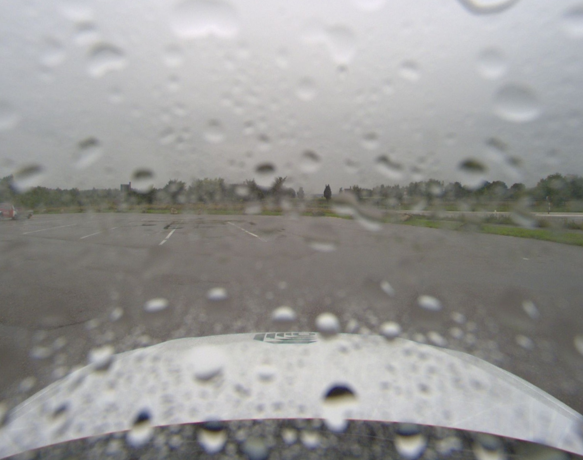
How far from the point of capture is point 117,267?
8509 mm

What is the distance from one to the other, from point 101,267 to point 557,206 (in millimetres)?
55321

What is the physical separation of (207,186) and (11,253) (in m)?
66.7

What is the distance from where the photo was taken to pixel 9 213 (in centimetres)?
3252

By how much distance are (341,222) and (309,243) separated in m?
11.6

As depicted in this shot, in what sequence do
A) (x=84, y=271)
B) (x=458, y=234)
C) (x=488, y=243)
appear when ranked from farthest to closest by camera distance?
(x=458, y=234) > (x=488, y=243) > (x=84, y=271)

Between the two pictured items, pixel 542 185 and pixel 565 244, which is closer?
pixel 565 244

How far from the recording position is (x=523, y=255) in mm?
9252

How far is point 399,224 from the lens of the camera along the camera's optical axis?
815 inches

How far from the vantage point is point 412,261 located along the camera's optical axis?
878 centimetres

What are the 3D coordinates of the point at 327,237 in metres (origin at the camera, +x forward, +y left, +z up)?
(14.54, -1.33, -0.25)

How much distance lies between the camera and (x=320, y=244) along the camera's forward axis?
13.0m

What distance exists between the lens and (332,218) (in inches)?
1109

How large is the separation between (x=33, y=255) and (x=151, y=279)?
18.5ft

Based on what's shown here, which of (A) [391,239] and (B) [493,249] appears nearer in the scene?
(B) [493,249]

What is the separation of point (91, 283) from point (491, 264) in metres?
8.13

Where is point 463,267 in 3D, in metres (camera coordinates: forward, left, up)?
(7.95, -3.48, -0.74)

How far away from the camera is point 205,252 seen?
10.7m

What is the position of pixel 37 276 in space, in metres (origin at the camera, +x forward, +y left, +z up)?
(7.61, 5.18, -0.92)

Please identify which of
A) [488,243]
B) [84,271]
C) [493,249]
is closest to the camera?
[84,271]

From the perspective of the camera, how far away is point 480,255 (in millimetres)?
9460

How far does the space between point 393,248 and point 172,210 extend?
1495 inches
